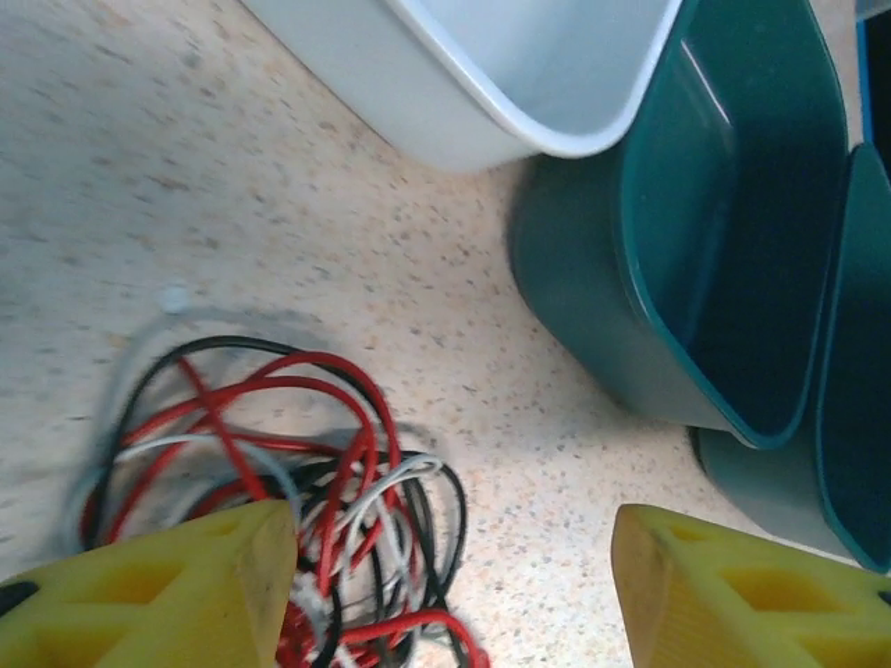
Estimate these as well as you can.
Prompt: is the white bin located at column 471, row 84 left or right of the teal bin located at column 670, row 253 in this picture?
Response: left

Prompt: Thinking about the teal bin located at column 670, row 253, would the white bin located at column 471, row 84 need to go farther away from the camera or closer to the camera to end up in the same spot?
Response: farther

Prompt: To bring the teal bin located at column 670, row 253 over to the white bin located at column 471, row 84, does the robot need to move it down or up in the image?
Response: up

